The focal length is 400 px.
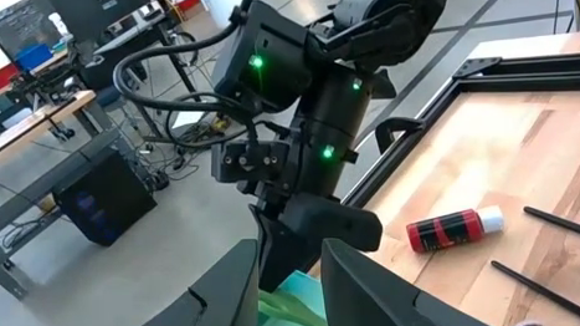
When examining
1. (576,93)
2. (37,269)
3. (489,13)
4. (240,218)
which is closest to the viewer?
(576,93)

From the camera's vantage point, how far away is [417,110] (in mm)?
2469

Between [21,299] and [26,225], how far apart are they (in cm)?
54.8

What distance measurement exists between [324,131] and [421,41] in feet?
0.320

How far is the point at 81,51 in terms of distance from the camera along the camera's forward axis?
3.198m

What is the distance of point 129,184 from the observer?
2.646 meters

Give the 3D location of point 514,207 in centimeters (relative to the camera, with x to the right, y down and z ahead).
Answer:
(25.8, 5.2, 48.5)

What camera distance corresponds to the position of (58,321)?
2147 millimetres

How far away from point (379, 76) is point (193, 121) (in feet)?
10.673

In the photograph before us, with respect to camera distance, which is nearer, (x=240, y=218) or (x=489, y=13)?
(x=240, y=218)

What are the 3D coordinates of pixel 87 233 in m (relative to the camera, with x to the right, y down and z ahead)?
(-1.346, 0.464, 2.537)

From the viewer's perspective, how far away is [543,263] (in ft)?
1.357

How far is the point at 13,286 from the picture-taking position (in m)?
2.484

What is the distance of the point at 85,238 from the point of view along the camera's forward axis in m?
2.832

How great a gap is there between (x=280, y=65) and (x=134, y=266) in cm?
230.1

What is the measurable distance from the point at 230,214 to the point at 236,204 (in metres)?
0.077

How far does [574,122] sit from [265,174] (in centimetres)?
46.5

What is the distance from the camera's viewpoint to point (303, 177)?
0.318m

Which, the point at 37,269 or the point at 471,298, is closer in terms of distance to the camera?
the point at 471,298

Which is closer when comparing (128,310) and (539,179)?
(539,179)

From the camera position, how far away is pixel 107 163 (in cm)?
253.1

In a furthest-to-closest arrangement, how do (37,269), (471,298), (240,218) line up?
(37,269) → (240,218) → (471,298)

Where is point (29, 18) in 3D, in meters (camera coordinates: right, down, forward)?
(-2.802, -1.558, 4.138)
